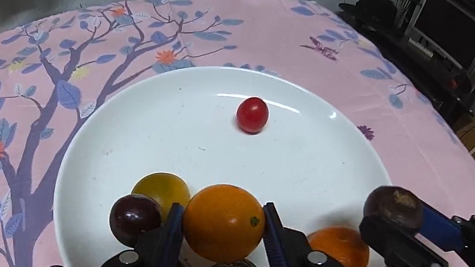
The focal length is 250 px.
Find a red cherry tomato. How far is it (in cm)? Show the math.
Pixel: (252, 115)
Opposite edges: (243, 132), (260, 98)
Apparent size = √((260 − 243)² + (132 − 98)²) = 38 px
Actual size ≈ 3.4 cm
Distance = focal length × actual size / apparent size = 250 × 3.4 / 38 = 22.4 cm
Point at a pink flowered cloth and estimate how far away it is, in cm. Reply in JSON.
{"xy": [21, 145], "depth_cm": 18.6}
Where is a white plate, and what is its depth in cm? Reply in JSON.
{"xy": [308, 166], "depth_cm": 21.5}
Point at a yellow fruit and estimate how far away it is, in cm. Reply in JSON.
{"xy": [162, 190], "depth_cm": 14.2}
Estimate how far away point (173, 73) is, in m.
0.230
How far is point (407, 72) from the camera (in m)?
0.773
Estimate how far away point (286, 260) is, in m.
0.078
